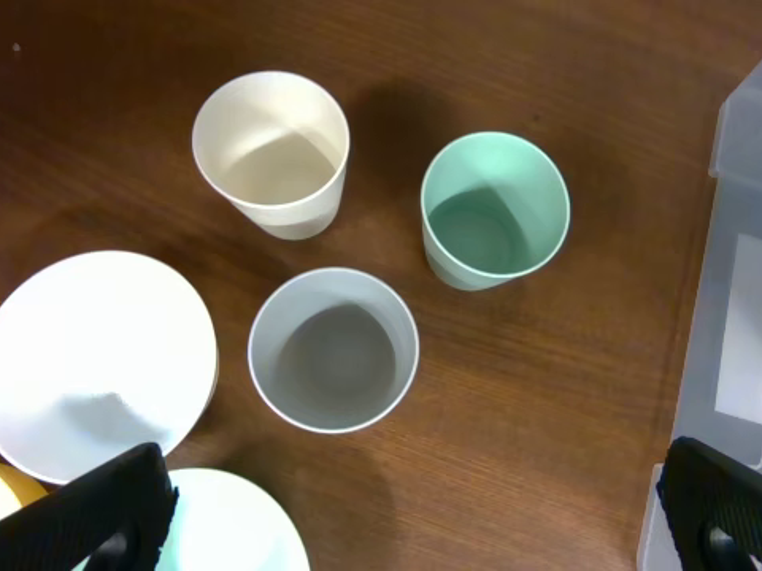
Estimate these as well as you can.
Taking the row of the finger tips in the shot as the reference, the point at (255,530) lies below it.
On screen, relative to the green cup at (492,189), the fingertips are lower.
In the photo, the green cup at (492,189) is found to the right of the gripper.
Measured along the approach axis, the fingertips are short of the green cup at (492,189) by 24.3 cm.
